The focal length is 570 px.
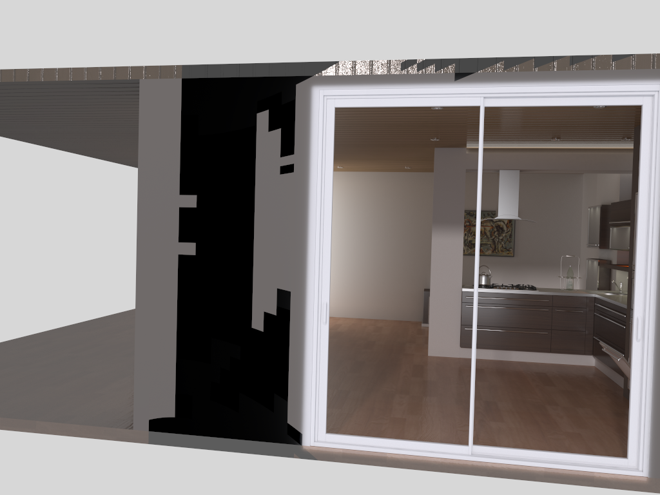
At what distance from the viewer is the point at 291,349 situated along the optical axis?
420 centimetres

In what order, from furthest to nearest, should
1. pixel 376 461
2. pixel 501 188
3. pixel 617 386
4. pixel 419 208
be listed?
1. pixel 419 208
2. pixel 501 188
3. pixel 617 386
4. pixel 376 461

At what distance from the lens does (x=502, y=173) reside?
731cm

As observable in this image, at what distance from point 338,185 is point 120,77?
6428 millimetres

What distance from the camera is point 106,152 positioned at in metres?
8.74

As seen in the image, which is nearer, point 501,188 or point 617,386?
point 617,386

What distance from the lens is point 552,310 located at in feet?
23.3

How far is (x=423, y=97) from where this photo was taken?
403 centimetres

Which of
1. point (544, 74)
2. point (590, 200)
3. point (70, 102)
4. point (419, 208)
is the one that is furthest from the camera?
point (419, 208)

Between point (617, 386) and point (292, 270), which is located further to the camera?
point (617, 386)

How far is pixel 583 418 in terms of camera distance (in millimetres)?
5015

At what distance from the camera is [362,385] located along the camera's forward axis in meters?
5.89

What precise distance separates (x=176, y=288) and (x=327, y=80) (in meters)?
1.91

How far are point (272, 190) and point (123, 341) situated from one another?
466 cm

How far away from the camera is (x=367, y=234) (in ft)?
34.4

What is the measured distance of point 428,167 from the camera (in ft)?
31.5

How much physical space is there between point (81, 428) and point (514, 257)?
772 centimetres

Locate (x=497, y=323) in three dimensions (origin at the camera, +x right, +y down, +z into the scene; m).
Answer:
(2.12, 0.96, 7.21)

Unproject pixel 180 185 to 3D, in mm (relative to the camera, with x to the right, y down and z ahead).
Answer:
(-1128, -466, 4323)

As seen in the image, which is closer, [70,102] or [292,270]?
[292,270]

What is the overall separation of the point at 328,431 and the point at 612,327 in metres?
3.65

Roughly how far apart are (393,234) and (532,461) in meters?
6.70

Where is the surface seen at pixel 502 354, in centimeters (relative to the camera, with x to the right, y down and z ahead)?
(220, 137, 729)
